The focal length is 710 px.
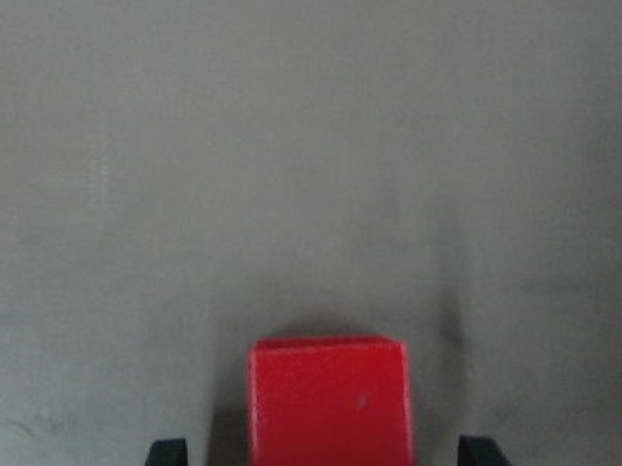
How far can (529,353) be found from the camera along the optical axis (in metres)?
0.172

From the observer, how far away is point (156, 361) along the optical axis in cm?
16.8

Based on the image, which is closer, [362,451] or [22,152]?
[362,451]

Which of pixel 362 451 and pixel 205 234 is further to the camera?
pixel 205 234

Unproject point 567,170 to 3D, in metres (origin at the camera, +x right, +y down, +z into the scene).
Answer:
(0.062, -0.015, 0.177)

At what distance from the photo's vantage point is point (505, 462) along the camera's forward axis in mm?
143

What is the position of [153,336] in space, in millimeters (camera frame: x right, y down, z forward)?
(-38, 25, 169)

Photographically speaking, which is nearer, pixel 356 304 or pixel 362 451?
pixel 362 451

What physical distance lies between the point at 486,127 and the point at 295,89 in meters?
0.048

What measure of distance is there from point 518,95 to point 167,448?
0.117 metres

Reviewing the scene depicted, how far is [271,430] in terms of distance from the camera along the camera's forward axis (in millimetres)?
137

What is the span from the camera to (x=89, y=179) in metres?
0.172

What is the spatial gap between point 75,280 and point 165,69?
5.7 centimetres

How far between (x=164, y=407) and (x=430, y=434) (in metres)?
0.063

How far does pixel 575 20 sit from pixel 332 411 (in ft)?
0.379

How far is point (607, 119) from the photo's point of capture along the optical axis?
17.8cm

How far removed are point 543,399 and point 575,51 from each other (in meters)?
0.086

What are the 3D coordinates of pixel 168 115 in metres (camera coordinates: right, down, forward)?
(-0.035, -0.029, 0.174)

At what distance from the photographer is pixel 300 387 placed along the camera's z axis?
138mm

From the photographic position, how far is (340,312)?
0.171m

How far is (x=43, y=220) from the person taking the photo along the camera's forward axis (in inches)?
6.71
